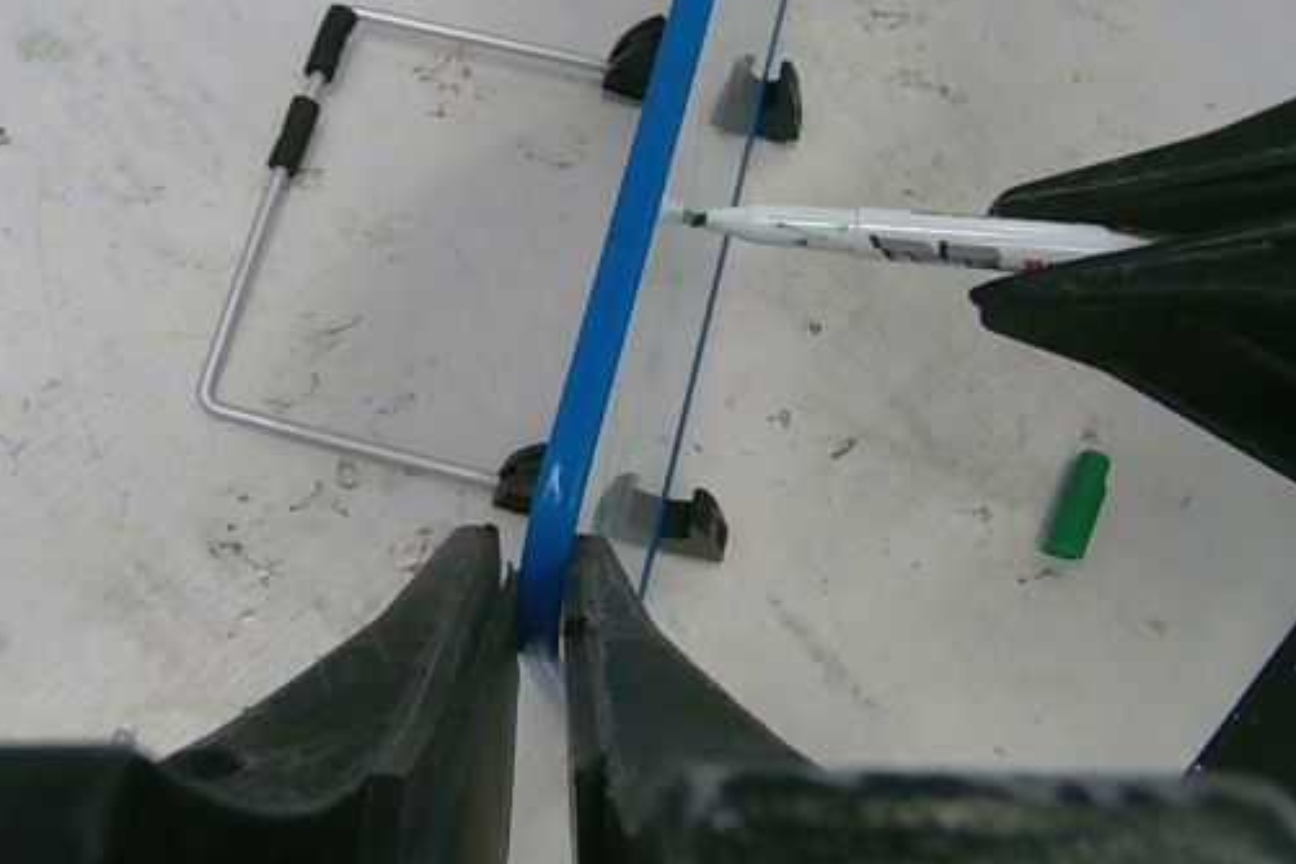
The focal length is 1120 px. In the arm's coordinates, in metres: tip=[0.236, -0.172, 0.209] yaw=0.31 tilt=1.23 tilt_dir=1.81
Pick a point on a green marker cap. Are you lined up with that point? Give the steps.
Green marker cap: at (1080, 503)
Going straight down, the gripper lands at: (534, 554)
Gap right in the image: about 0.221 m
Gap up in the image: about 0.072 m
Image right, in the arm's axes = (cos(yaw), sin(yaw)) = (cos(0.31), sin(0.31)) = (0.952, 0.305)
Image up, in the arm's axes = (-sin(yaw), cos(yaw)) = (-0.305, 0.952)
Move = gap right * image right + gap up * image up = 0.221 * (0.952, 0.305) + 0.072 * (-0.305, 0.952) = (0.188, 0.136) m
Goal = tip + move = (0.236, -0.172) + (0.188, 0.136) = (0.424, -0.036) m
Length of the move = sqrt(0.188^2 + 0.136^2) = 0.232 m
Lined up (within 0.02 m)? 0.232 >= 0.02, so no
